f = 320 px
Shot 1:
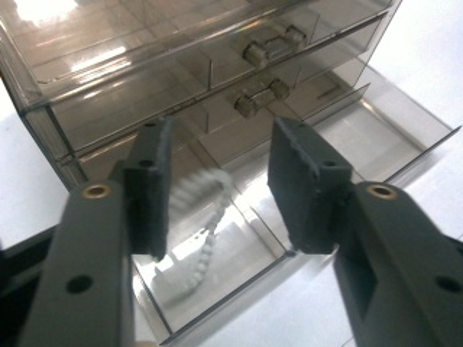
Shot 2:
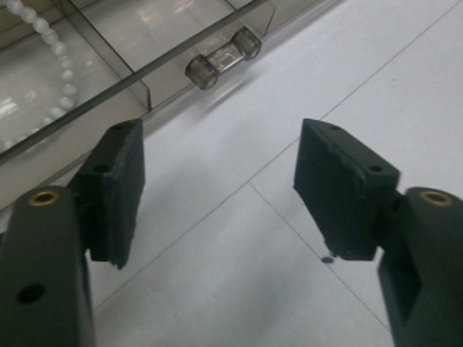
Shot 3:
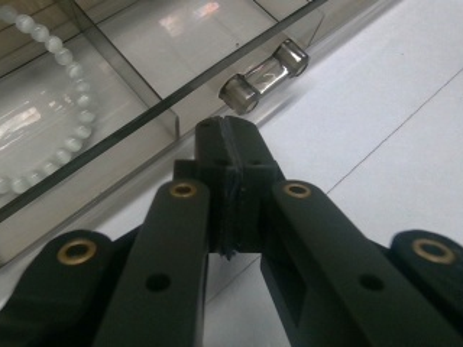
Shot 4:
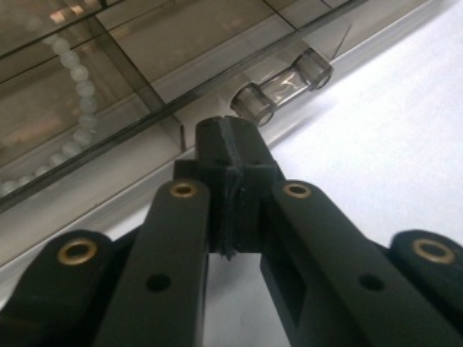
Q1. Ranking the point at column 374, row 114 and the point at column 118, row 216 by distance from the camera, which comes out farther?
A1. Between the point at column 118, row 216 and the point at column 374, row 114, the one that lies farther from the camera is the point at column 374, row 114.

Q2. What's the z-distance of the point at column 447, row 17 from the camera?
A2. The estimated depth of the point at column 447, row 17 from the camera is 14.9 centimeters.

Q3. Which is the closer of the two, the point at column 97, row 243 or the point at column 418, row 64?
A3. When the point at column 97, row 243 and the point at column 418, row 64 are compared by distance to the camera, the closer is the point at column 97, row 243.

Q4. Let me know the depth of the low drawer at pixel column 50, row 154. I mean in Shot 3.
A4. In camera coordinates, the low drawer at pixel column 50, row 154 has a depth of 10.8 centimeters.

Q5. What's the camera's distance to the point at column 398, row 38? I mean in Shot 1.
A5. From where the picture was taken, the point at column 398, row 38 is about 32.4 centimeters away.

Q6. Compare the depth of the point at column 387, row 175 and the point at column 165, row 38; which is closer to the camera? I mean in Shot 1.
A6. The point at column 387, row 175 and the point at column 165, row 38 differ in depth, and the closer of them is the point at column 165, row 38.

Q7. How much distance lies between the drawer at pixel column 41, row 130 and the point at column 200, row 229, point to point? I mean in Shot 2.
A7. Between the drawer at pixel column 41, row 130 and the point at column 200, row 229, the distance is 6.4 centimeters.

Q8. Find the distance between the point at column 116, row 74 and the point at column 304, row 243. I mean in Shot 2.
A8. Taking depth into account, the point at column 116, row 74 and the point at column 304, row 243 are 10.7 centimeters apart.

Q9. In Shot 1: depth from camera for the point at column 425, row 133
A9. The z-distance from the camera to the point at column 425, row 133 is 25.5 centimeters.

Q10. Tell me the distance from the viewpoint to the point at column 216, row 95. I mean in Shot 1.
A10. From the lens, the point at column 216, row 95 is about 16.4 centimeters away.

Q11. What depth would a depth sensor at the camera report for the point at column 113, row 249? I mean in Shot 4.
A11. The camera is separated from the point at column 113, row 249 by 6.3 centimeters.

